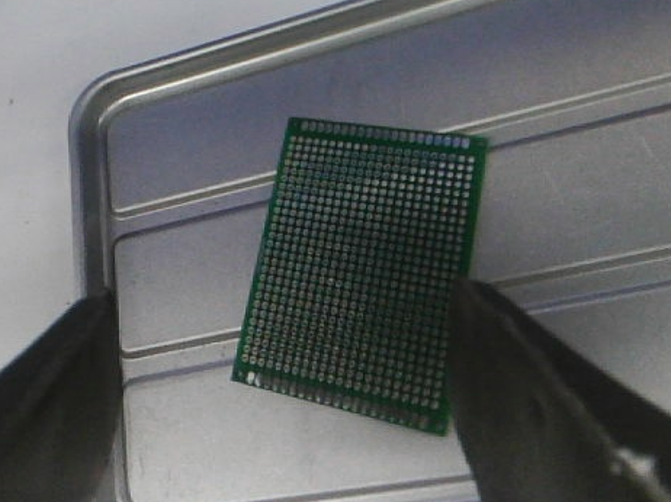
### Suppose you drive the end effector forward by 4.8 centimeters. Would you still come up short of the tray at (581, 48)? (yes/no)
Yes

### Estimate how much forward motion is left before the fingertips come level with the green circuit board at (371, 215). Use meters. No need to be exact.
0.09 meters

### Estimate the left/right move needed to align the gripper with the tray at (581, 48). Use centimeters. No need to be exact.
Right by 8 centimeters

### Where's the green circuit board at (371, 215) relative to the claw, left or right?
Right

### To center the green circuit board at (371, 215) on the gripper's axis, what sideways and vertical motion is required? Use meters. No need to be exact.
Right by 0.03 meters, down by 0.02 meters

